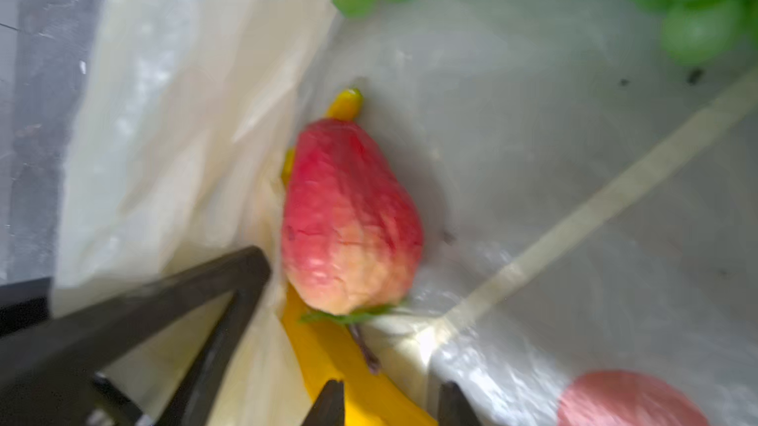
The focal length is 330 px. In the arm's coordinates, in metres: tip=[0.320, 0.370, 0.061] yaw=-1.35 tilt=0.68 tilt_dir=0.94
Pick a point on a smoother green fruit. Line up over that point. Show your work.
Smoother green fruit: at (705, 24)
Going straight down, the gripper lands at: (441, 340)
Error right in the image ≈ 0.079 m
Error up in the image ≈ 0.094 m
Image right, in the arm's axes = (cos(yaw), sin(yaw)) = (cos(-1.35), sin(-1.35)) = (0.219, -0.976)
Image up, in the arm's axes = (-sin(yaw), cos(yaw)) = (0.976, 0.219)
Move = error right * image right + error up * image up = 0.079 * (0.219, -0.976) + 0.094 * (0.976, 0.219) = (0.109, -0.057) m
New position = tip + move = (0.320, 0.370) + (0.109, -0.057) = (0.429, 0.313) m
Distance to move = sqrt(0.109^2 + (-0.057)^2) = 0.123 m
Lined up before moving (within 0.02 m)? 0.123 >= 0.02, so no
